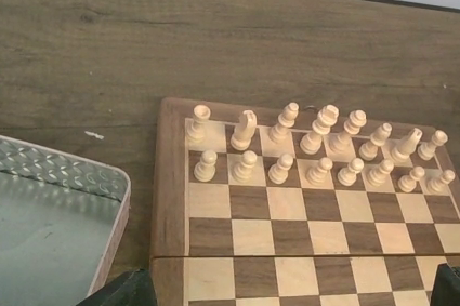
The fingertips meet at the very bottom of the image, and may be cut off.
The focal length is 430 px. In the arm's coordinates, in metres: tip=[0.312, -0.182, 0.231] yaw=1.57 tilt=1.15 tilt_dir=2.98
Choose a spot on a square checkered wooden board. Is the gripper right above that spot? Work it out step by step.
Square checkered wooden board: pixel (219, 217)
Going straight down, the gripper lands: below the picture
Gap right in the picture ~ 0.009 m
Gap up in the picture ~ 0.121 m
Picture right, in the arm's axes = (cos(yaw), sin(yaw)) = (cos(1.57), sin(1.57)) = (0.001, 1.000)
Picture up, in the arm's axes = (-sin(yaw), cos(yaw)) = (-1.000, 0.001)
Move = gap right * picture right + gap up * picture up = 0.009 * (0.001, 1.000) + 0.121 * (-1.000, 0.001) = (-0.121, 0.009) m
Goal = tip + move = (0.312, -0.182) + (-0.121, 0.009) = (0.191, -0.173) m
Distance to move = sqrt((-0.121)**2 + 0.009**2) = 0.121 m
Lined up (within 0.02 m)? 0.121 >= 0.02, so no
